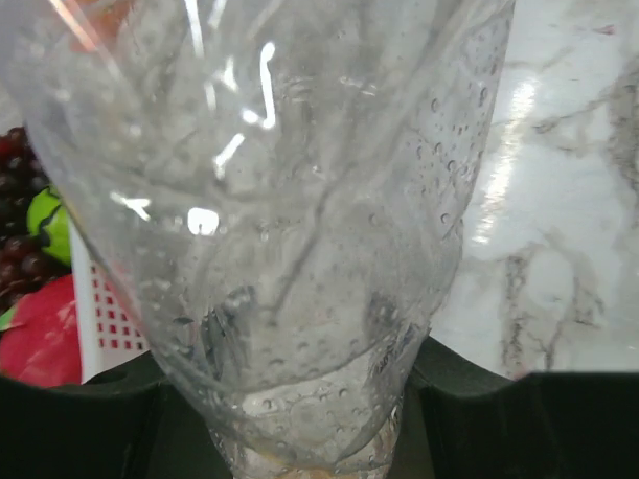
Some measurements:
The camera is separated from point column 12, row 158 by 35.0 centimetres.
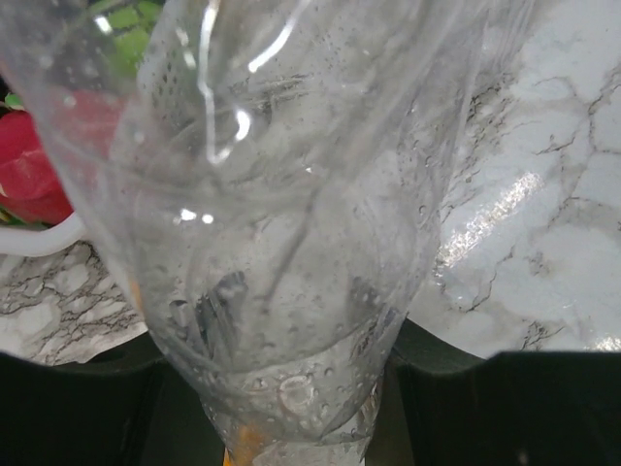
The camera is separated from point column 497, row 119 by 28.2 centimetres.
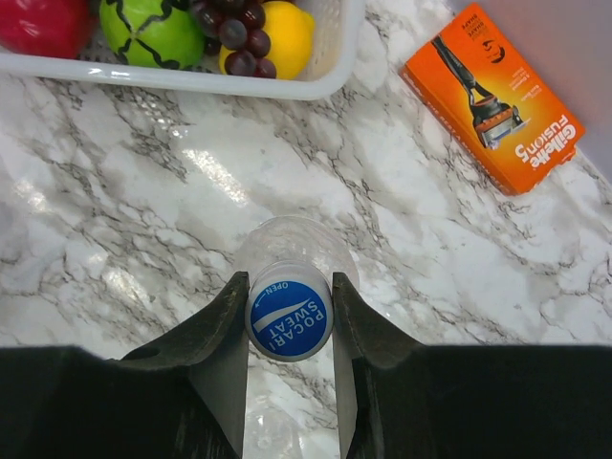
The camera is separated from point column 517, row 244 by 39.8 centimetres.
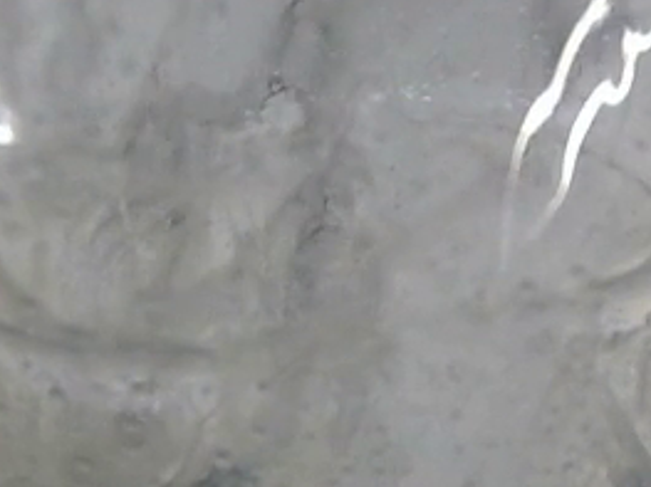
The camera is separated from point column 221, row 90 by 36.9 centimetres.
